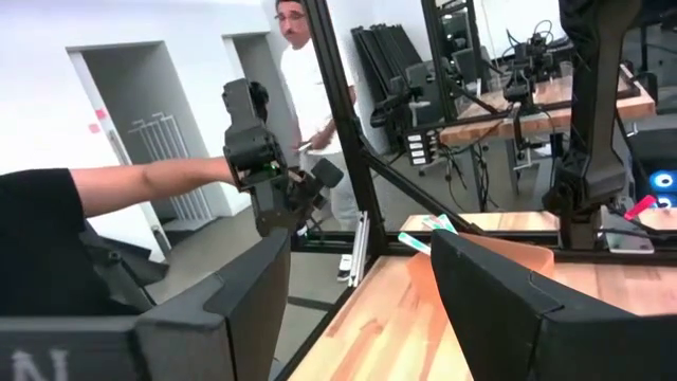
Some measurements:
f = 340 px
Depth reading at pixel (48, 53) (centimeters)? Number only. 281.8
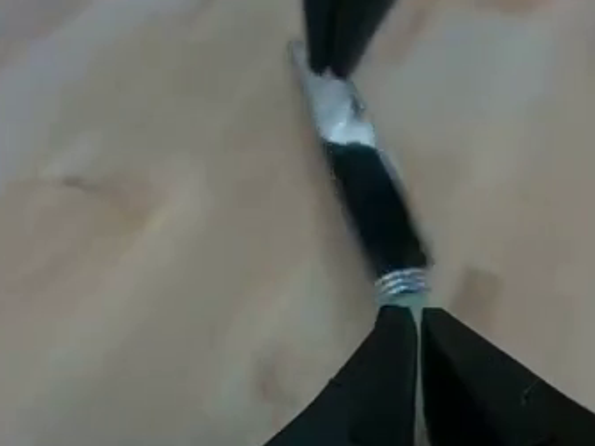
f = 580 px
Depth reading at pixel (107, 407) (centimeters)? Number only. 13.8
